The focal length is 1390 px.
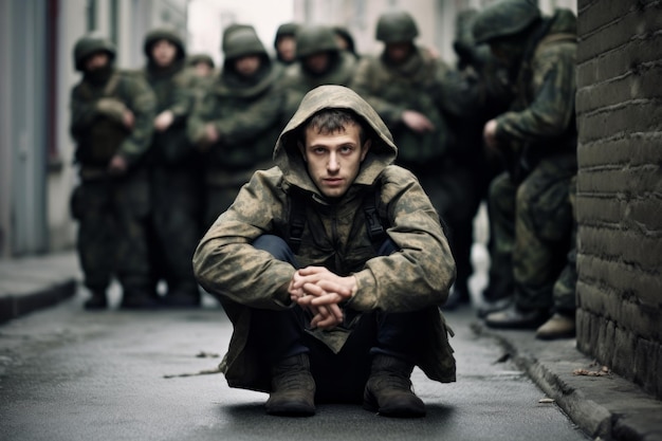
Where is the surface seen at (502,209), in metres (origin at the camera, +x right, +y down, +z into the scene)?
(1.16, -0.07, 9.41)

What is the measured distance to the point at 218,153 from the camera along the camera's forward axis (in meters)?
11.7

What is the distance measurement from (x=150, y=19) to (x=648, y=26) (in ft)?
72.2

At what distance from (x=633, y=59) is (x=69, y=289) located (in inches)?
314

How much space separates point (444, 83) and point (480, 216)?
1566cm

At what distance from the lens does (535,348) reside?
7297 millimetres

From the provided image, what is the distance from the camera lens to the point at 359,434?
4855 millimetres

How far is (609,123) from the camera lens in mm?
6223

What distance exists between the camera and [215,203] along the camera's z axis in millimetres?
11773

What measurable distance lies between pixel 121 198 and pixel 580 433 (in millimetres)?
7370

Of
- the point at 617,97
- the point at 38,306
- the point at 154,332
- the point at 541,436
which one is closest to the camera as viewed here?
the point at 541,436

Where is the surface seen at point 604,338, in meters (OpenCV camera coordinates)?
(1.22, 0.53, 6.20)

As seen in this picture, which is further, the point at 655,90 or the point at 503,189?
the point at 503,189

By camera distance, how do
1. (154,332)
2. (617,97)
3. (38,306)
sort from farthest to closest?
1. (38,306)
2. (154,332)
3. (617,97)

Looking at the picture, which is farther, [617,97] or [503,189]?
[503,189]

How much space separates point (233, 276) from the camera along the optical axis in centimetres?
505

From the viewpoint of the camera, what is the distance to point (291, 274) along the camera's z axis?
195 inches

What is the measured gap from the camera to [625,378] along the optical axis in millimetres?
5691

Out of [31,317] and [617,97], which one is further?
[31,317]

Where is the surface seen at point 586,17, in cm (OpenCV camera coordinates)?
(124, -98, 673)

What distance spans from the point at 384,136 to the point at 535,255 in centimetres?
321

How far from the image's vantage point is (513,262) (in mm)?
8695

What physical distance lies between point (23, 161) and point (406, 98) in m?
6.72
